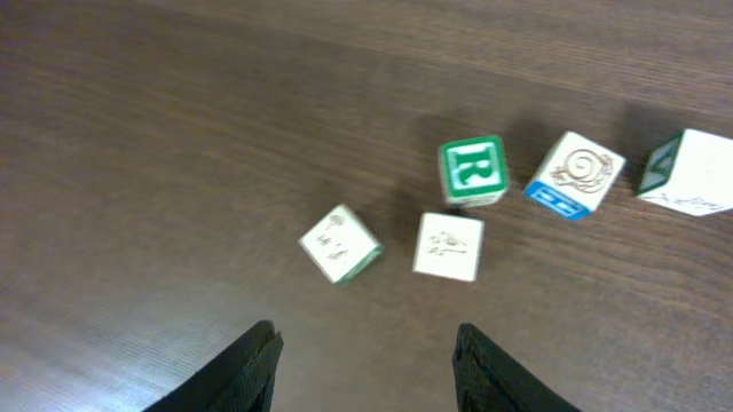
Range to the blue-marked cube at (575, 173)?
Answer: 18.1 centimetres
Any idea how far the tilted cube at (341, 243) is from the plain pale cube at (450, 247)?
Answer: 5.6 centimetres
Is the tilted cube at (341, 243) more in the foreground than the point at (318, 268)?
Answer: yep
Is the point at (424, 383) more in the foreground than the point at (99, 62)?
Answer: yep
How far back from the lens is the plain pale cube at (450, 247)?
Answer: 18.5 centimetres
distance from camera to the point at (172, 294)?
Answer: 24.0 centimetres
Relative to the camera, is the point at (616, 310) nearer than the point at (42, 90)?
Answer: yep
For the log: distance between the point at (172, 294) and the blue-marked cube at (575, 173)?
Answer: 24.7 centimetres
